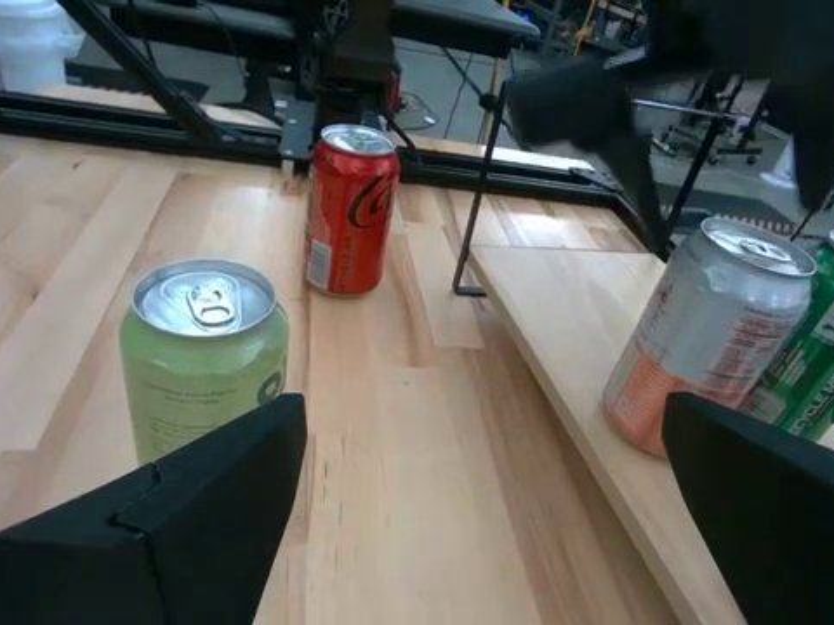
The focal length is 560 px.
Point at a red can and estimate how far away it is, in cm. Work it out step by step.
Position in the image: (351, 207)
Opposite edges: (347, 296), (359, 125)
Apparent size = sqrt((359 - 347)^2 + (296 - 125)^2) = 171 px
True size ≈ 13.1 cm
Distance from the camera = focal length * true size / apparent size = 560 * 13.1 / 171 = 42.9 cm
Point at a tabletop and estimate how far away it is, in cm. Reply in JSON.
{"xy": [44, 261], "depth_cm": 41.4}
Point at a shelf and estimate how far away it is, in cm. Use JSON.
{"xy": [584, 330], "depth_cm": 40.3}
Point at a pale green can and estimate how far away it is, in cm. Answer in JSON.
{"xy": [207, 355], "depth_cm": 21.3}
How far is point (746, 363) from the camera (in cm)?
27.4
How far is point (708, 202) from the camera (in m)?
3.327
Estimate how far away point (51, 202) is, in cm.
48.2
